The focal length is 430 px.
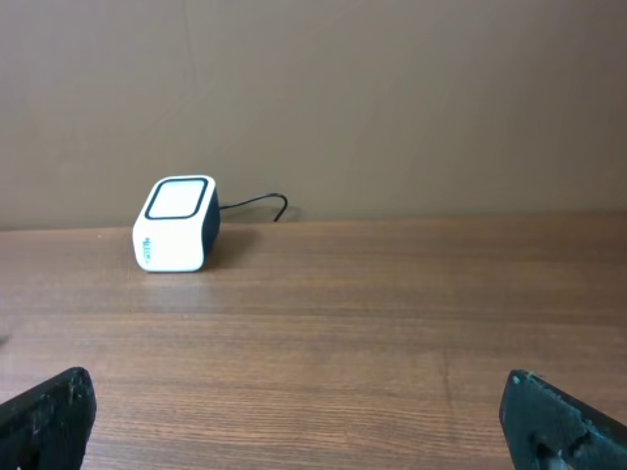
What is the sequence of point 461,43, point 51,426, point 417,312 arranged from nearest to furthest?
point 51,426
point 417,312
point 461,43

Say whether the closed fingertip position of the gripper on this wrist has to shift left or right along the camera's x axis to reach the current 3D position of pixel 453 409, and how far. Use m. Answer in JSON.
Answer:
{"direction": "right", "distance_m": 0.106}

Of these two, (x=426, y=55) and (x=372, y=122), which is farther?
(x=372, y=122)

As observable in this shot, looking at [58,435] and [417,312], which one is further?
[417,312]

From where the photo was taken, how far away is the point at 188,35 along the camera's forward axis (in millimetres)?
539

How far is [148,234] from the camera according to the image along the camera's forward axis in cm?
50.2

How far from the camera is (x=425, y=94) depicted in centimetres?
54.8

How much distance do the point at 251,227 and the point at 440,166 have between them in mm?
282

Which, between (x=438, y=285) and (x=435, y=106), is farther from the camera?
(x=435, y=106)

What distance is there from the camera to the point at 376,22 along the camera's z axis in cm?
51.5

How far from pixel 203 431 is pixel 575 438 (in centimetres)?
28.6

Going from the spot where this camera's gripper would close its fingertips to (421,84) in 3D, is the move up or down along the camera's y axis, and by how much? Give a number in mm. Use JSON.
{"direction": "up", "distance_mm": 227}

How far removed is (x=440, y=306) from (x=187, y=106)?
0.42 m

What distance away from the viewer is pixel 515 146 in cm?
56.9

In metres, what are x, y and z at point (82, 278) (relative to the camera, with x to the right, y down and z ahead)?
(-0.292, 0.055, 0.523)

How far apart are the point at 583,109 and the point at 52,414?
63.3 cm

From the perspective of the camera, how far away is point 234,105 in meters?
0.57

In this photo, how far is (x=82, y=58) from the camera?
56.3 centimetres

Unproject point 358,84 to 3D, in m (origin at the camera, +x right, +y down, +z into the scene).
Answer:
(0.058, -0.196, 0.550)

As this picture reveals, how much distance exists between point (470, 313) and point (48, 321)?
1.430 ft

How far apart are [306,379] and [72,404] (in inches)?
10.96

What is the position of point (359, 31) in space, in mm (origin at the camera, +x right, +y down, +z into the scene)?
(57, -250, 521)

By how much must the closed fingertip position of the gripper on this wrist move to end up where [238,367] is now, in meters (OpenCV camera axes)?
(-0.061, 0.080, 0.269)

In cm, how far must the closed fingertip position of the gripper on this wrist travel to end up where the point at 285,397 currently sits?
25.4

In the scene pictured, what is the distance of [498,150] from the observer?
1.879ft

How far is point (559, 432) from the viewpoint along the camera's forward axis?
0.249ft

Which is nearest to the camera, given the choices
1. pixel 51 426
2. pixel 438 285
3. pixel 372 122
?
pixel 51 426
